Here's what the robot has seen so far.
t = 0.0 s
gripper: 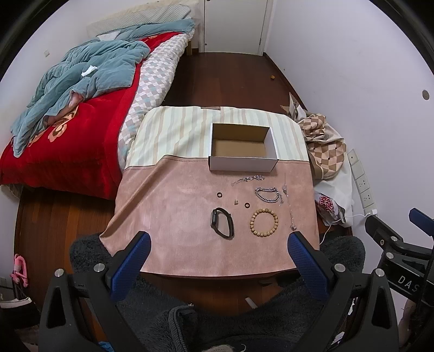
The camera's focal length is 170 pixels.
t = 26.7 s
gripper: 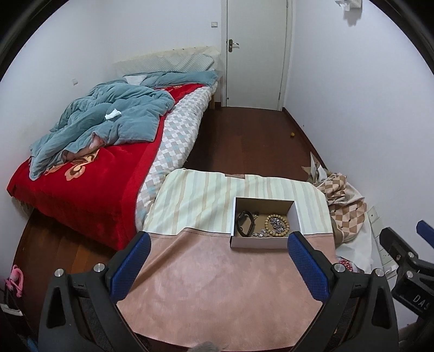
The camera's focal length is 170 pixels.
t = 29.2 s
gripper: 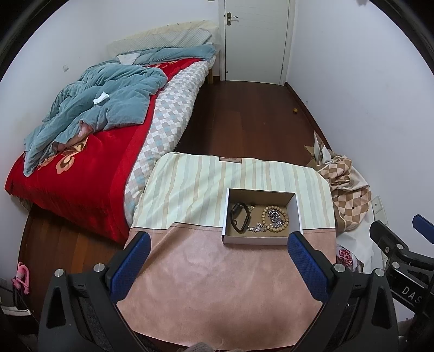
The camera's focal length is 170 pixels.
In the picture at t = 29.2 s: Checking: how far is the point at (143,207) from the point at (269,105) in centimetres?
about 165.8 centimetres
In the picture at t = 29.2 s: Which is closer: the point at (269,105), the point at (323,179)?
the point at (323,179)
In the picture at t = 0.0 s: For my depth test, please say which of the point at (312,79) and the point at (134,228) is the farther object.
the point at (312,79)
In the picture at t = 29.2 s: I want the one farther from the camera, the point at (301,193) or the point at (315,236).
the point at (301,193)
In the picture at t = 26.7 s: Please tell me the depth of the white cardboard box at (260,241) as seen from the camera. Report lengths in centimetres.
about 37.4 centimetres
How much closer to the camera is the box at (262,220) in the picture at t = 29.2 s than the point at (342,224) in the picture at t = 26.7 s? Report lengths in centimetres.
26.8 centimetres
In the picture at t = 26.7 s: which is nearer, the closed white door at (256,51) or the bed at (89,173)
the bed
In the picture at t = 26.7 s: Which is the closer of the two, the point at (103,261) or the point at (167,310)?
the point at (167,310)
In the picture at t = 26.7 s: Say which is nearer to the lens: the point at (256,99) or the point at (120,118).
the point at (120,118)
